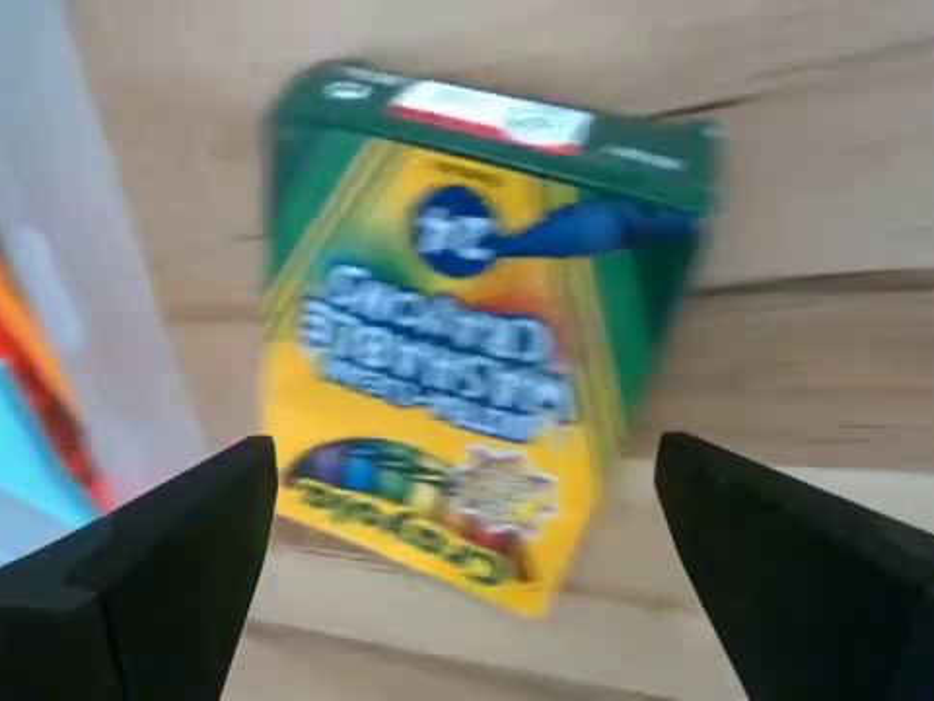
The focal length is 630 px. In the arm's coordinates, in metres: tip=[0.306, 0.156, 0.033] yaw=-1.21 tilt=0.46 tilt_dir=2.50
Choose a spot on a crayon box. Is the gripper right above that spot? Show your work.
Crayon box: pixel (483, 320)
Spot straight below the gripper: (492, 424)
Gap right in the picture ≈ -0.004 m
Gap up in the picture ≈ 0.021 m
Picture right, in the arm's axes = (cos(yaw), sin(yaw)) = (cos(-1.21), sin(-1.21)) = (0.353, -0.936)
Picture up, in the arm's axes = (-sin(yaw), cos(yaw)) = (0.936, 0.353)
Move = gap right * picture right + gap up * picture up = -0.004 * (0.353, -0.936) + 0.021 * (0.936, 0.353) = (0.018, 0.011) m
Target = tip + move = (0.306, 0.156) + (0.018, 0.011) = (0.324, 0.167) m
Length of the move = sqrt(0.018^2 + 0.011^2) = 0.021 m
Lined up (within 0.02 m)? 0.021 >= 0.02, so no
